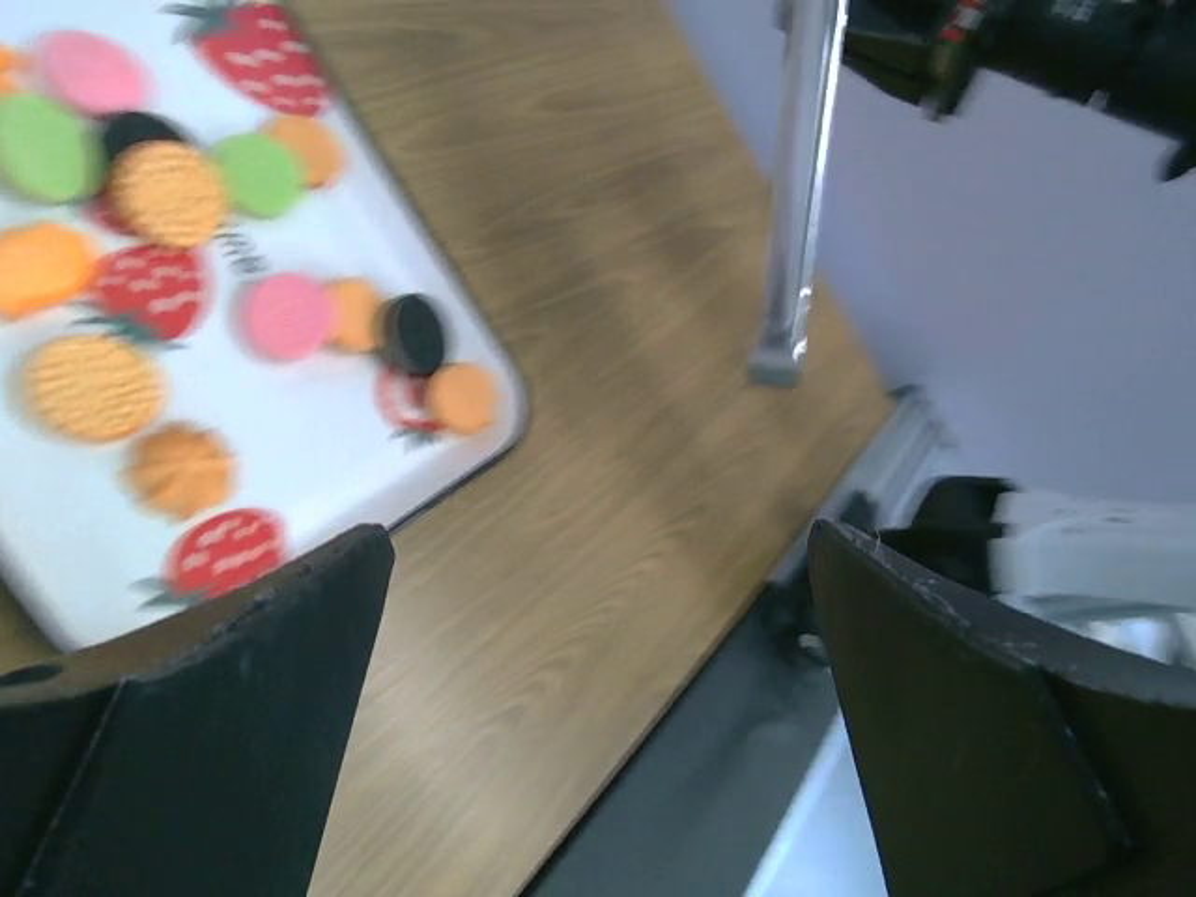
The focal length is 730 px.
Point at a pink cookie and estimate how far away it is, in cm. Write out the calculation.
Position in the image: (288, 313)
Edges: (242, 316), (333, 316)
Size in pixels = 333 − 242 = 91 px
Physical size ≈ 4.3 cm
Distance from the camera = focal length × physical size / size in pixels = 730 × 4.3 / 91 = 34.5 cm
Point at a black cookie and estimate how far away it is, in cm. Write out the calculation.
Position in the image: (413, 331)
Edges: (413, 294), (413, 376)
Size in pixels = 376 − 294 = 82 px
Physical size ≈ 4.7 cm
Distance from the camera = focal length × physical size / size in pixels = 730 × 4.7 / 82 = 41.8 cm
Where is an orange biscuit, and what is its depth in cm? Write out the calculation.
Position in the image: (169, 191)
Edges: (168, 142), (168, 245)
Size in pixels = 245 − 142 = 103 px
Physical size ≈ 4.7 cm
Distance from the camera = focal length × physical size / size in pixels = 730 × 4.7 / 103 = 33.3 cm
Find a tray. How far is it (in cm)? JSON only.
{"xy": [333, 447], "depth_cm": 37.5}
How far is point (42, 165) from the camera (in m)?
0.31
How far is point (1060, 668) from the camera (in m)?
0.08
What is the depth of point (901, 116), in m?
0.70
